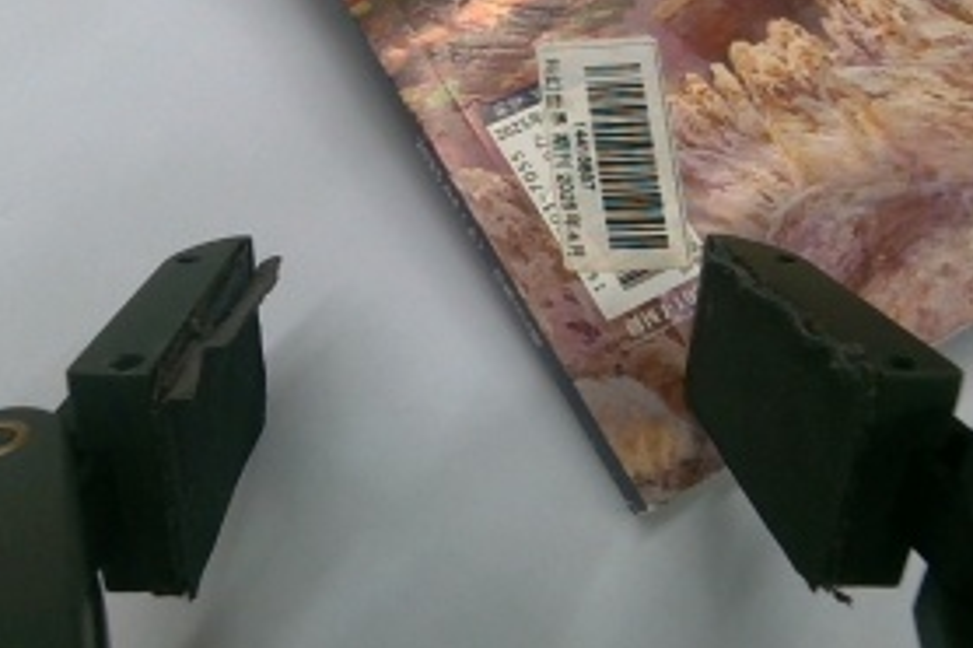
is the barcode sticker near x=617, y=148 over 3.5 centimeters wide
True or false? false
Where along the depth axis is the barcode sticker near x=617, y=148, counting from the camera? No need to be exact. approximately 11 centimeters
